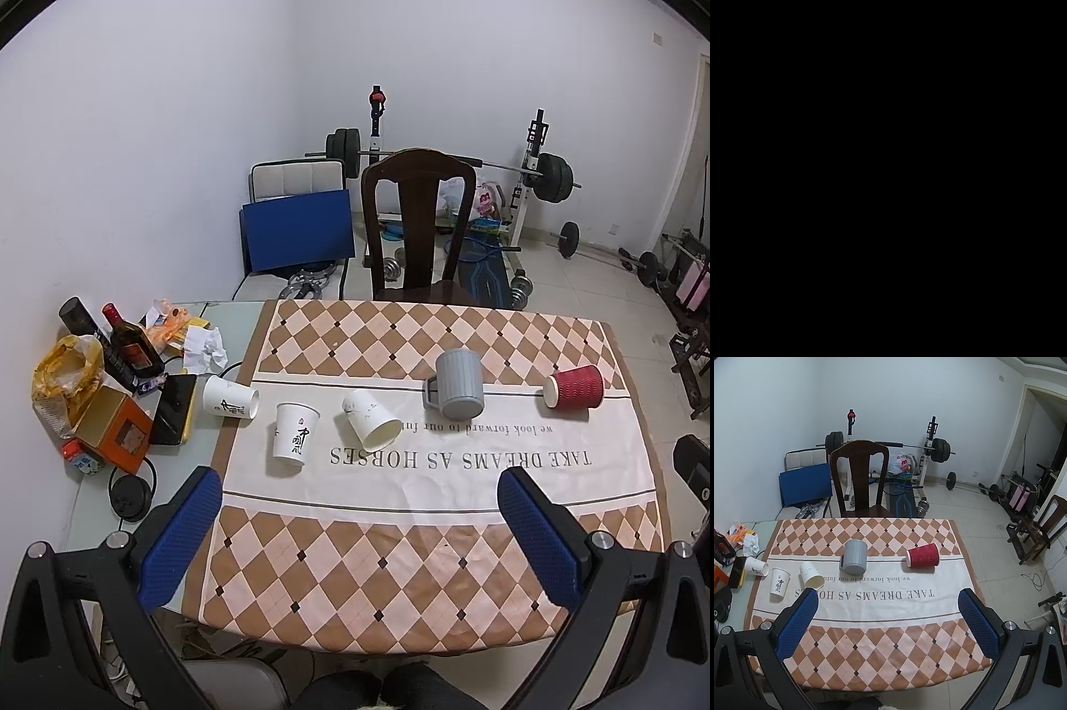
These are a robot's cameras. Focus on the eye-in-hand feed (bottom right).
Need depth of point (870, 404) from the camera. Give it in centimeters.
167.6 cm
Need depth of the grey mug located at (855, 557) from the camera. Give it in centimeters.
54.3 cm
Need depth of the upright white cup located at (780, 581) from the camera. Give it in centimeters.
46.4 cm
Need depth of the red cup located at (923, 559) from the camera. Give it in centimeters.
58.8 cm
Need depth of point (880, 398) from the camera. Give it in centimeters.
163.3 cm
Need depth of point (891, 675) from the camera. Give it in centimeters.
35.6 cm
